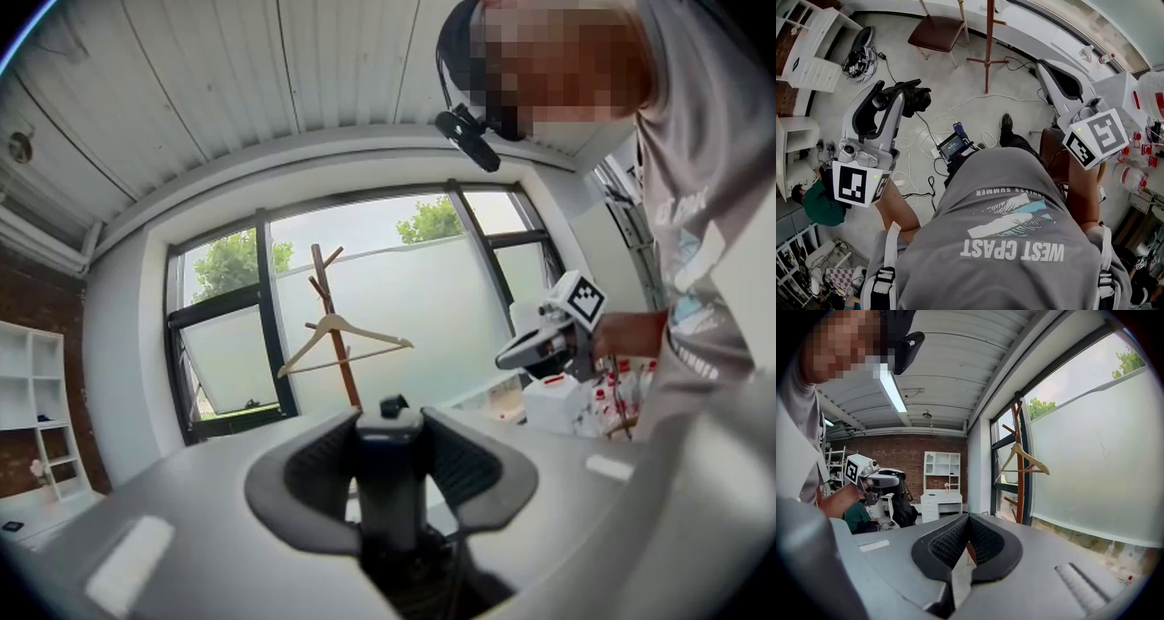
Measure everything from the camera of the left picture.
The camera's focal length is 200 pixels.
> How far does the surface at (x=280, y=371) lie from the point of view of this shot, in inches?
23.0 inches
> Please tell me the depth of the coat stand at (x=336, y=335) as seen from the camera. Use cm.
60.1 centimeters
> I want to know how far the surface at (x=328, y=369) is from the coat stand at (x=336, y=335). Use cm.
76.9 centimeters
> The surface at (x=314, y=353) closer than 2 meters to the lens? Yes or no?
yes
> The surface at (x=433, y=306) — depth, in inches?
57.0 inches
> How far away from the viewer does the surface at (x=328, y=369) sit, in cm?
126.3 centimeters
